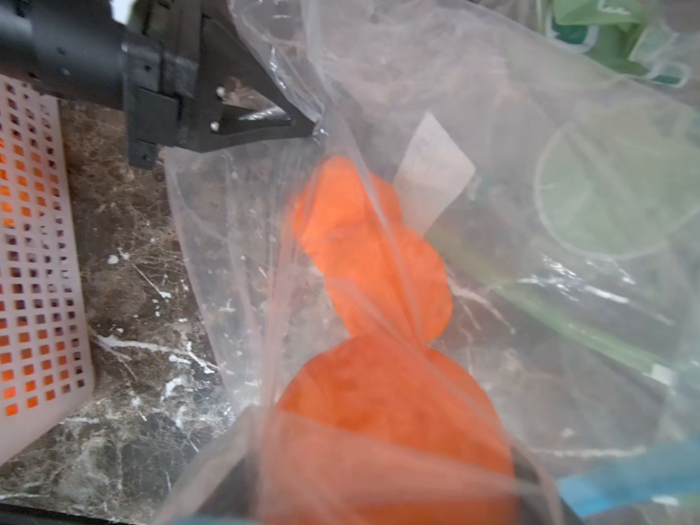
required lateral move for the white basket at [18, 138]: left
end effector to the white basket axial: 19 cm
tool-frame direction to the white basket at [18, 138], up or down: up
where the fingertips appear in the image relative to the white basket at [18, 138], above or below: below
